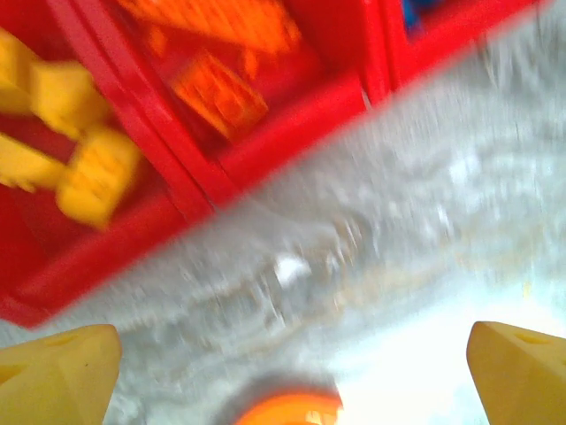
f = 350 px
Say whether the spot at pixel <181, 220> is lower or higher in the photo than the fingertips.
higher
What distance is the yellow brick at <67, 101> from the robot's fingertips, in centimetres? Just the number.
19.4
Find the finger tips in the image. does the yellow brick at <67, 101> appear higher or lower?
higher
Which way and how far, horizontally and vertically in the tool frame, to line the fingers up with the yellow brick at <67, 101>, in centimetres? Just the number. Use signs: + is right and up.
-13.0, 4.4
